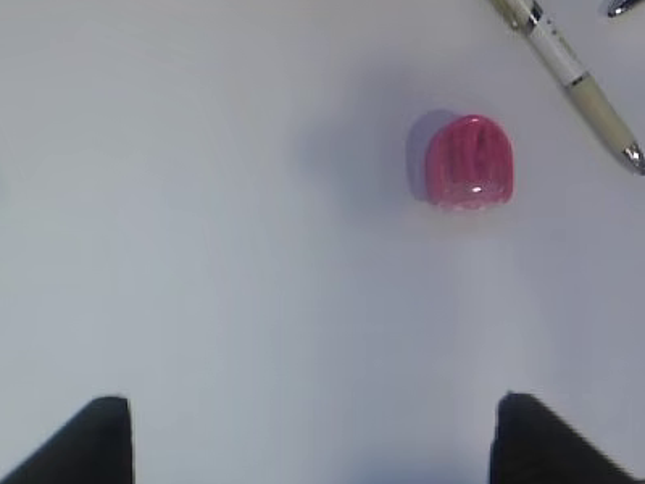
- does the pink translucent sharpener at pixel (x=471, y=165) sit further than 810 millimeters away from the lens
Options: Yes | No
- No
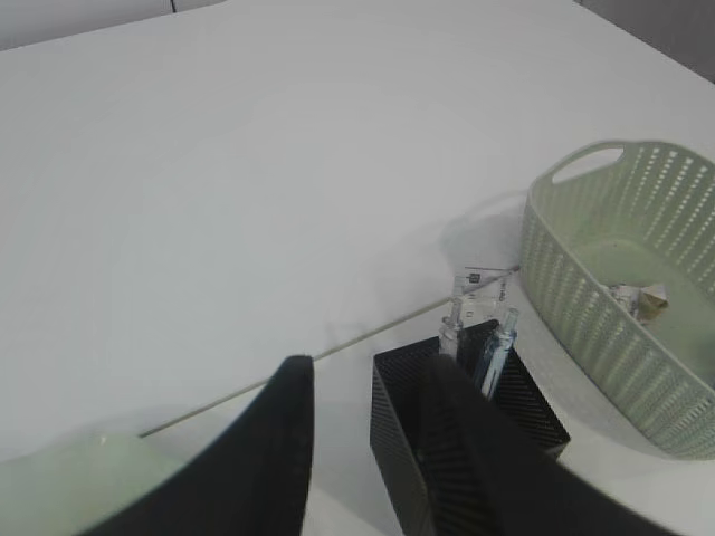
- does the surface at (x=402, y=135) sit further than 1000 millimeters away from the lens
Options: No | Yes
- No
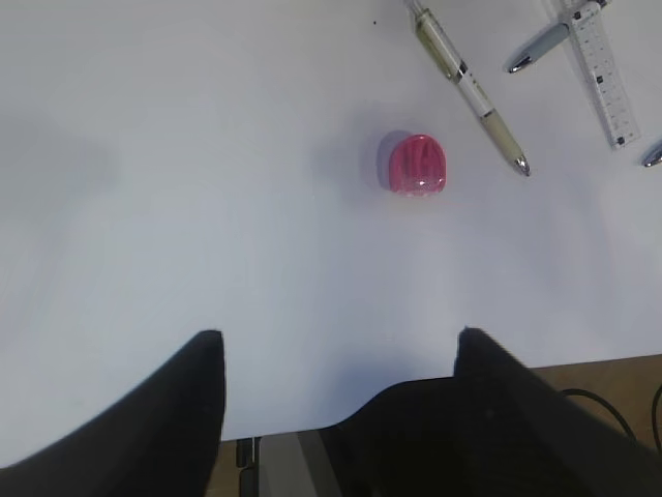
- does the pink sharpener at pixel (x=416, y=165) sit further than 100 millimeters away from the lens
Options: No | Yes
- Yes
